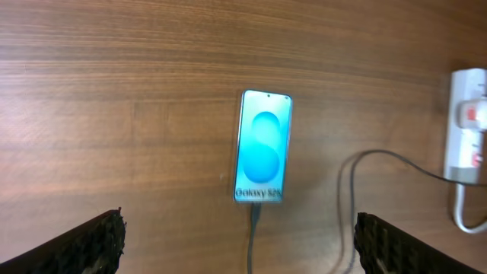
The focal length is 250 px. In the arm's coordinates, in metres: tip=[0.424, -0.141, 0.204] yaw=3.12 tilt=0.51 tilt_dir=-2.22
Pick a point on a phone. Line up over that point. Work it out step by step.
Phone: at (266, 109)
Going straight down, the gripper lands at: (187, 156)
Offset right in the picture ≈ 0.101 m
Offset up in the picture ≈ 0.059 m
Picture right, in the arm's axes = (cos(yaw), sin(yaw)) = (cos(3.12), sin(3.12)) = (-1.000, 0.022)
Picture up, in the arm's axes = (-sin(yaw), cos(yaw)) = (-0.022, -1.000)
Move = offset right × picture right + offset up × picture up = 0.101 × (-1.000, 0.022) + 0.059 × (-0.022, -1.000) = (-0.102, -0.057) m
Target = tip + move = (0.424, -0.141) + (-0.102, -0.057) = (0.322, -0.198) m
Distance to move = √((-0.102)² + (-0.057)²) = 0.117 m
Lined up before moving (within 0.02 m)? 0.117 ≥ 0.02, so no
